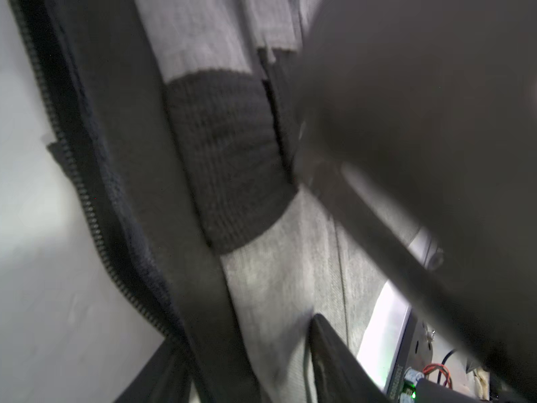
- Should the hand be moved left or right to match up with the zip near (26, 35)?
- Left.
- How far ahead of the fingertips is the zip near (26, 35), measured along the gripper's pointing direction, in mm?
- 11 millimeters.
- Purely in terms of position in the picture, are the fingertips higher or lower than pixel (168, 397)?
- Higher.
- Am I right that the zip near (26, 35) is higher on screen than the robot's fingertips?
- Yes.
